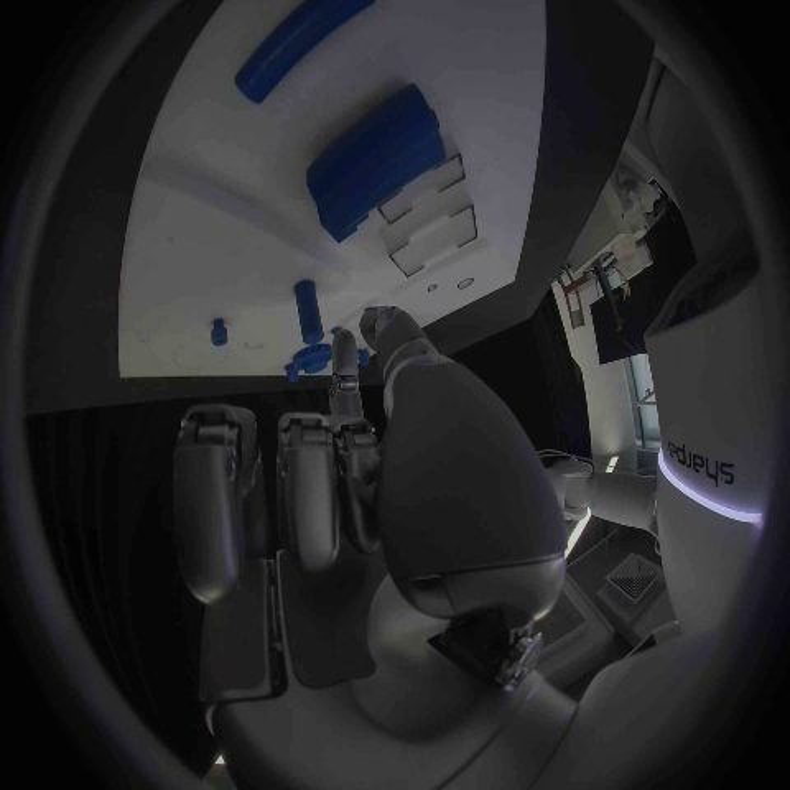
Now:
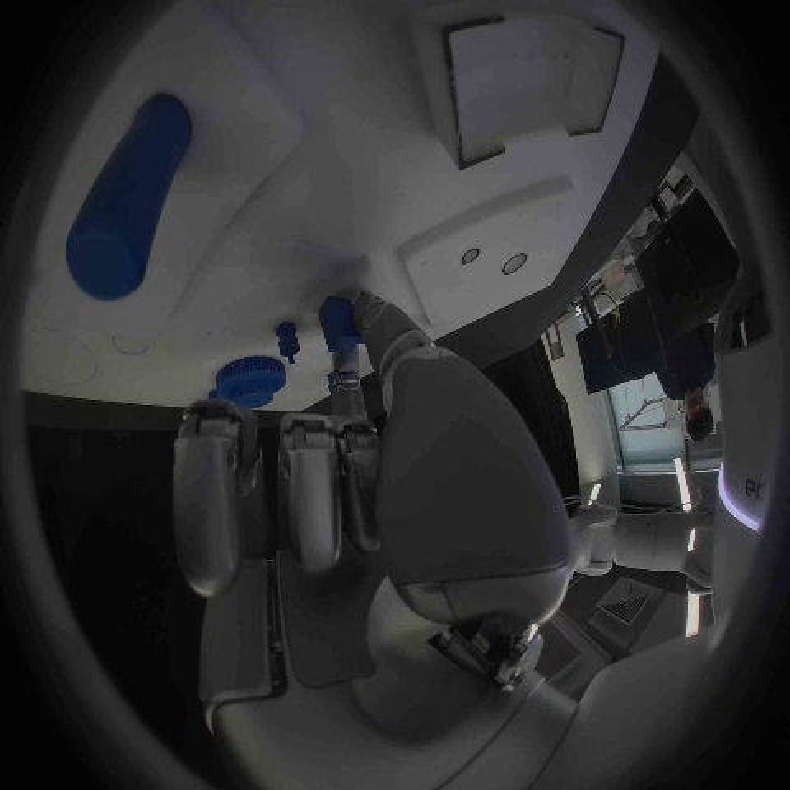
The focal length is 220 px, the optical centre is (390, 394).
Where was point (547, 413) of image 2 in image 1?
[560, 382]
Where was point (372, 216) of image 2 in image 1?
[378, 283]
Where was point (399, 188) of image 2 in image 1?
[388, 272]
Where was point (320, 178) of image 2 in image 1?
[354, 278]
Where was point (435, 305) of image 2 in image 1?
[420, 309]
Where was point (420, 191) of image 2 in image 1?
[398, 270]
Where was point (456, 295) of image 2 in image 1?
[433, 303]
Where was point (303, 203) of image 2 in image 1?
[347, 286]
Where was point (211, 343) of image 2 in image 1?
[296, 339]
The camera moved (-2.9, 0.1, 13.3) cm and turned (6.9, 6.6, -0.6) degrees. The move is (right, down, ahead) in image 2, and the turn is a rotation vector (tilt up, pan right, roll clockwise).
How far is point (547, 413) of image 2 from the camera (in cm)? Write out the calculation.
Same point in image 1: (560, 382)
Lens distortion: too large to triangulate
Depth by eye ≈ 136.2 cm
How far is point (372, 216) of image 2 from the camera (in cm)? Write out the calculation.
Same point in image 1: (378, 283)
Lens distortion: too large to triangulate
Depth by eye ≈ 9.1 cm
